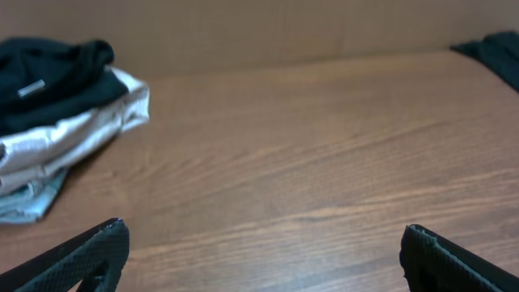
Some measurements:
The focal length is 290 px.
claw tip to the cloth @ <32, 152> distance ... 29.9 cm.
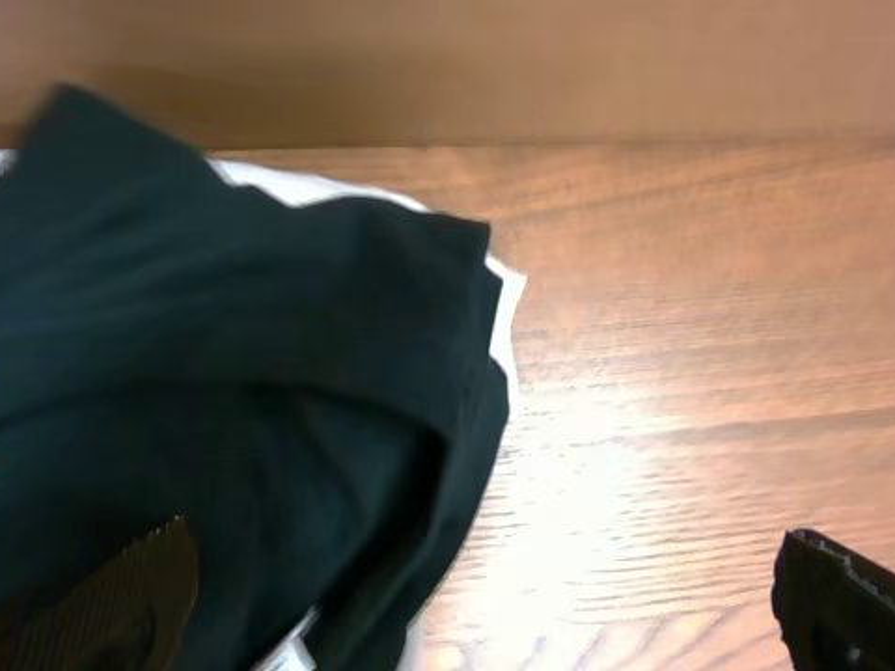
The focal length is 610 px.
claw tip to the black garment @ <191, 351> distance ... 11.8 cm.
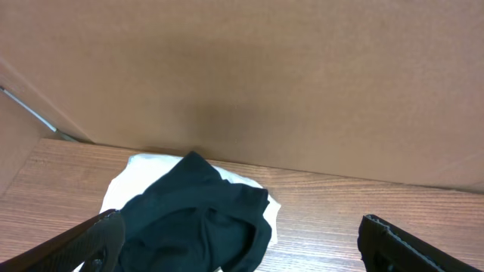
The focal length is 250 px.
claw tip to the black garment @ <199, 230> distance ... 25.9 cm.
